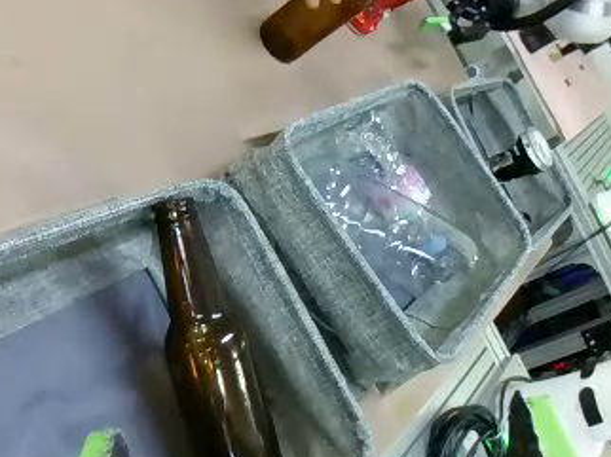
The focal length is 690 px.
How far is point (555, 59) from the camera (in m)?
2.035
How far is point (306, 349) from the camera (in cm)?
45.4
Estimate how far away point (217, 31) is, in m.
0.646
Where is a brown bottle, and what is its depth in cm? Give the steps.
Location: (226, 418)
Endpoints: (169, 366), (245, 341)
Apparent span = sqrt((245 - 169)**2 + (366 - 341)**2) = 80 px
Physical span ~ 4.8 cm
Depth = focal length * physical span / apparent span = 690 * 4.8 / 80 = 41.4 cm
